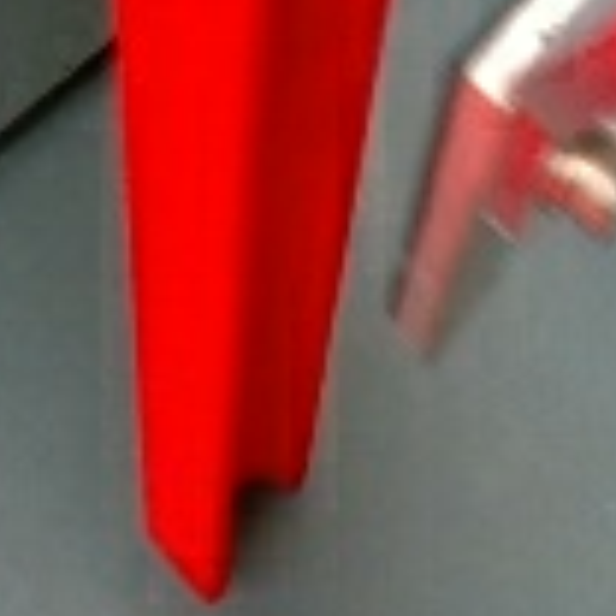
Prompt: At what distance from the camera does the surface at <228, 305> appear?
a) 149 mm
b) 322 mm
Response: a

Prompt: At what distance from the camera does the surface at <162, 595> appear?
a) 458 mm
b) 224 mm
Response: b

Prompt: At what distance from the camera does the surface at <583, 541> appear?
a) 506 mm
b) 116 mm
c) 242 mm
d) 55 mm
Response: c

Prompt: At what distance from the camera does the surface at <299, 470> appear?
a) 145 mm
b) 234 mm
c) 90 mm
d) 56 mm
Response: b

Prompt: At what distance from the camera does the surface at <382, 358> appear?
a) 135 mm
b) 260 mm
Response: b

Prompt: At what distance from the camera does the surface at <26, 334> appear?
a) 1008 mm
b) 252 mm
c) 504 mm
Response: b

